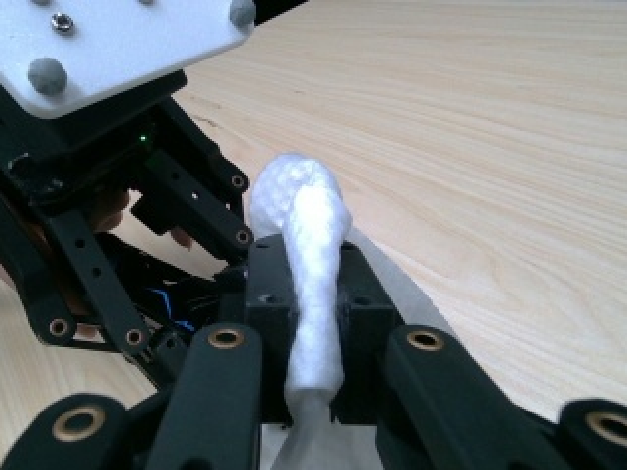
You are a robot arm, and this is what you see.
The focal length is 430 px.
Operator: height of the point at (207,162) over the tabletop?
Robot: It's 3.6in up.
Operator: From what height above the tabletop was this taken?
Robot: It's 6.7in up.
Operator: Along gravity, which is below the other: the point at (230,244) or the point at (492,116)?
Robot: It's the point at (492,116).
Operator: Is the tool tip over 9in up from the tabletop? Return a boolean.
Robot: False.
